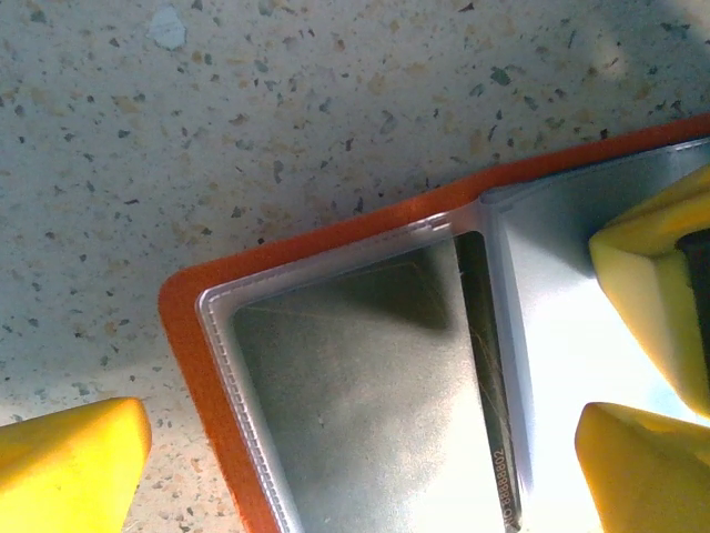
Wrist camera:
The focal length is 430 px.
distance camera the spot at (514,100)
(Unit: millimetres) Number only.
98
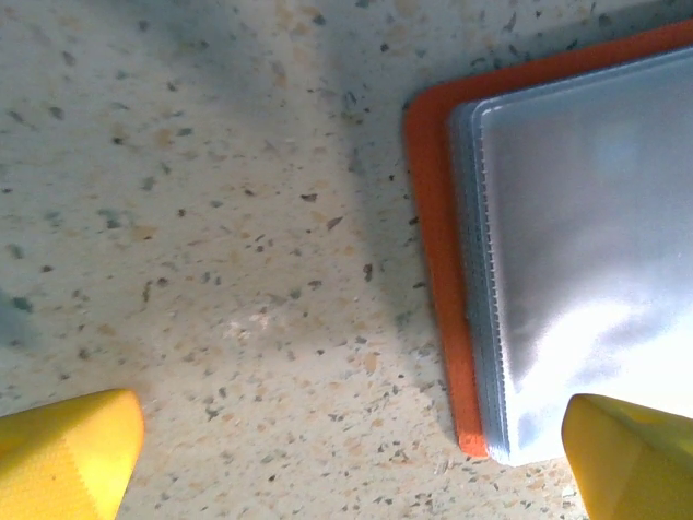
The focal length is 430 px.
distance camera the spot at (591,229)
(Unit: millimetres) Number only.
88
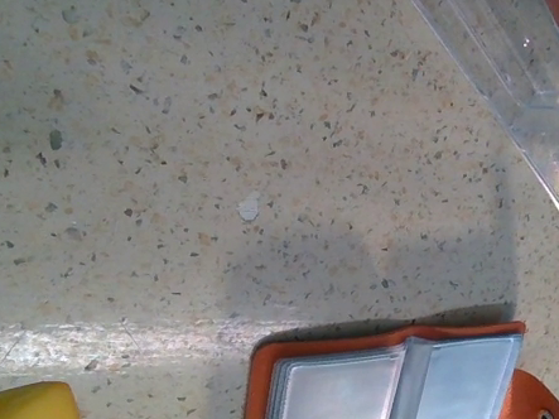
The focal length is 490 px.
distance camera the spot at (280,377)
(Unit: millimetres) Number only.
188
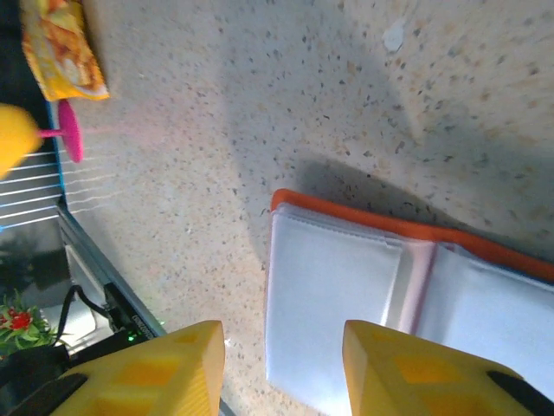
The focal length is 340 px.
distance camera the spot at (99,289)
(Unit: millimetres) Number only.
479
